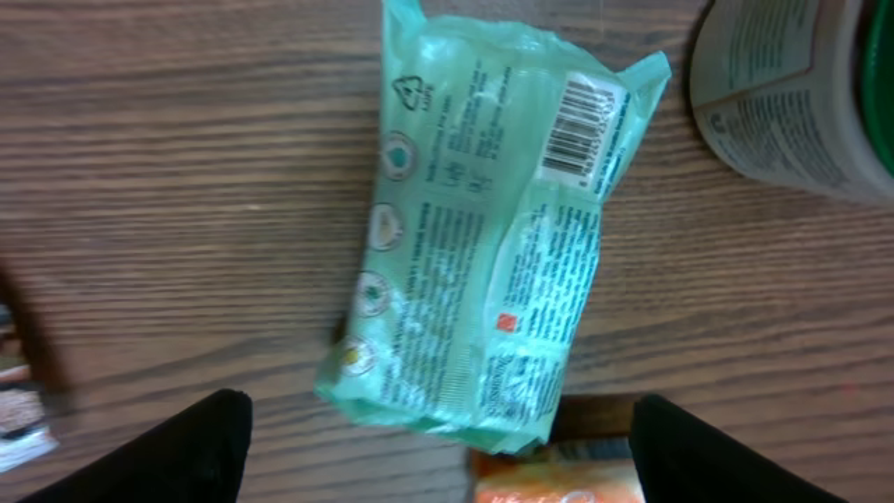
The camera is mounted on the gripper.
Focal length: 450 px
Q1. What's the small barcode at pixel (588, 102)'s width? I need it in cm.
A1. 1.4 cm.

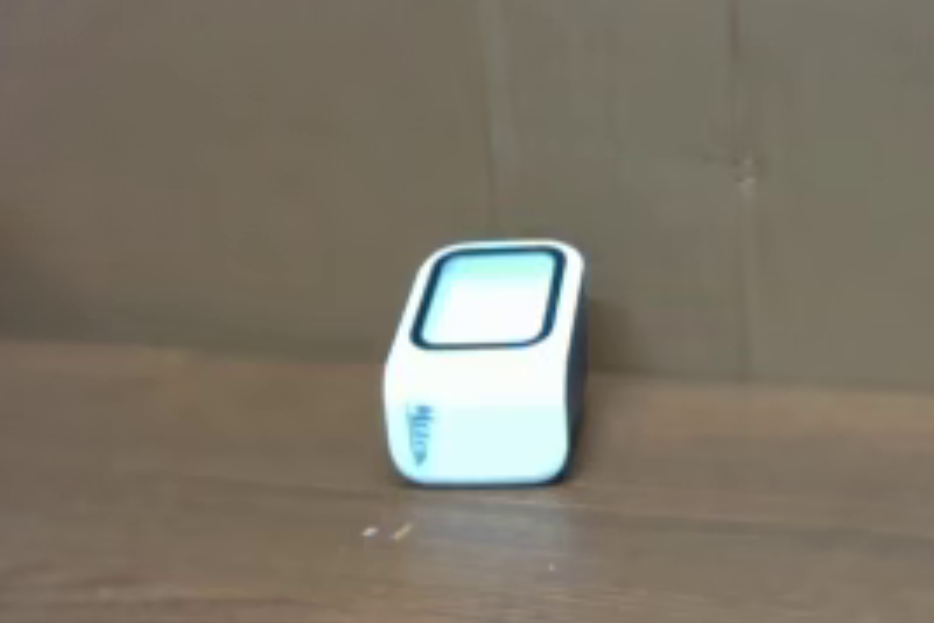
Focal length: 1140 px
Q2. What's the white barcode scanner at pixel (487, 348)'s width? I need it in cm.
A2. 9.6 cm.

